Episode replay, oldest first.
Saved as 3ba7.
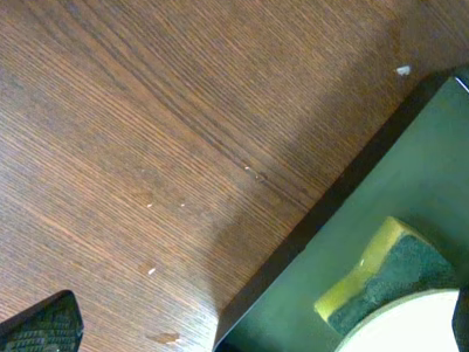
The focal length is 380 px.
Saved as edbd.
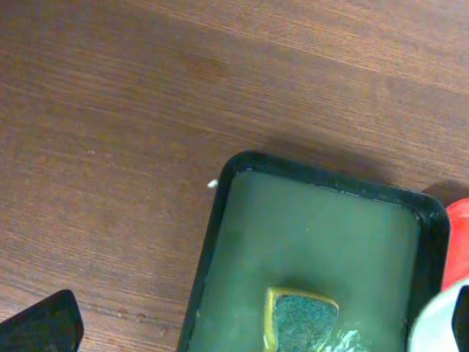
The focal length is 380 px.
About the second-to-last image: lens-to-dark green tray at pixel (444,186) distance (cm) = 27.4
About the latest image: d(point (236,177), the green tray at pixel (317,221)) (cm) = 8.0
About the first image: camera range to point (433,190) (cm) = 27.4
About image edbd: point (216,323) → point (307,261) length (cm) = 9.1
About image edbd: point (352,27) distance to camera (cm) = 36.7
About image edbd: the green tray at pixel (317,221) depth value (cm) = 32.5
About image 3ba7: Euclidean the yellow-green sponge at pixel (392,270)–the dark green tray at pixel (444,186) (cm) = 7.6
